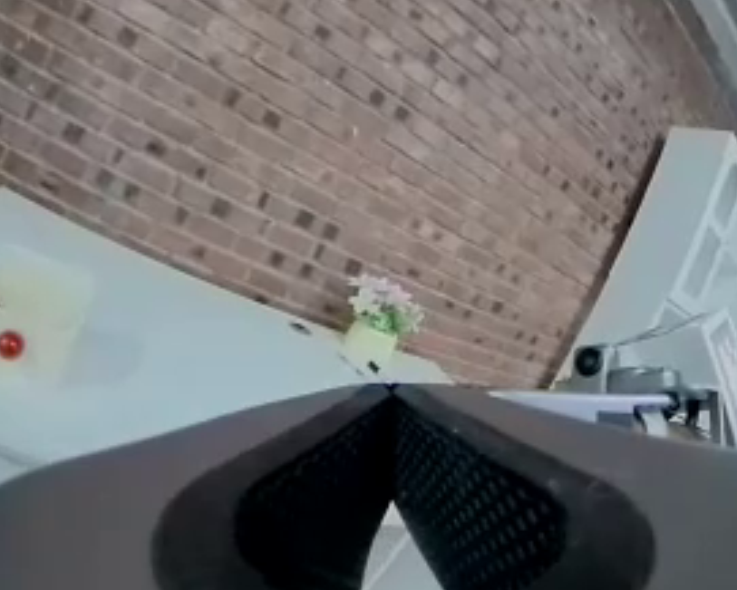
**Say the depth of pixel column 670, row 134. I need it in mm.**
1279 mm.

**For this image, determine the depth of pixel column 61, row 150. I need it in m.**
0.721 m.

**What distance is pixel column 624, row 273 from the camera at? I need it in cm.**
133.9 cm.

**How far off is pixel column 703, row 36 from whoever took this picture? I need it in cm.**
129.1 cm.

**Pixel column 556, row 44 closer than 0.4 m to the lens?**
No.

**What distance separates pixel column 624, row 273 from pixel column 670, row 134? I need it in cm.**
59.7 cm.

